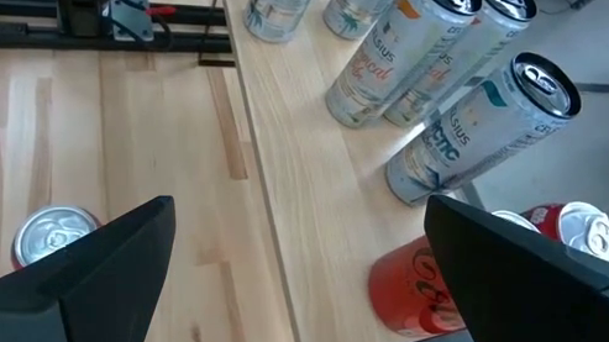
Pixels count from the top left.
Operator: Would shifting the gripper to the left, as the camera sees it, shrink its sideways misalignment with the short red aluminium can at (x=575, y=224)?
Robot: no
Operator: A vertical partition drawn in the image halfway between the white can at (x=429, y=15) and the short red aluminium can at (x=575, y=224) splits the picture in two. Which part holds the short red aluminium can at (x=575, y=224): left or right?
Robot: right
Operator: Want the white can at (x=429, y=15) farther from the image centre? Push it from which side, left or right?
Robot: left
